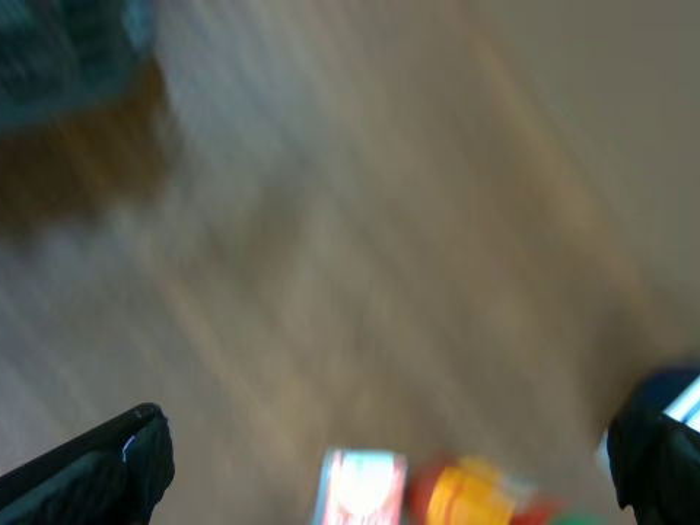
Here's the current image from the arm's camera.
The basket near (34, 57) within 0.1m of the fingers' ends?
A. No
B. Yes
A
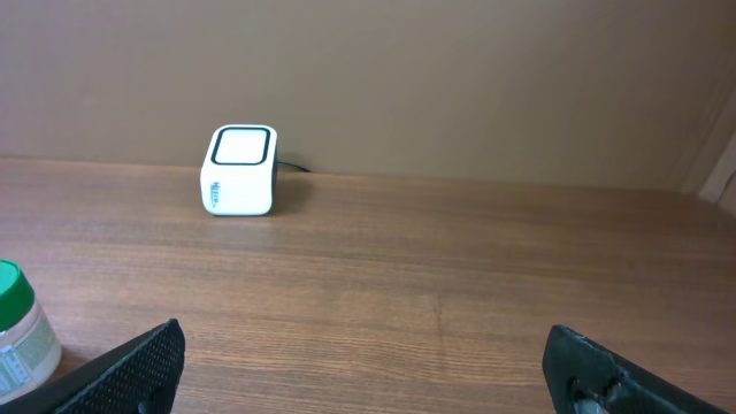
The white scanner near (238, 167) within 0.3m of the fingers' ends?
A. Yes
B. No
B
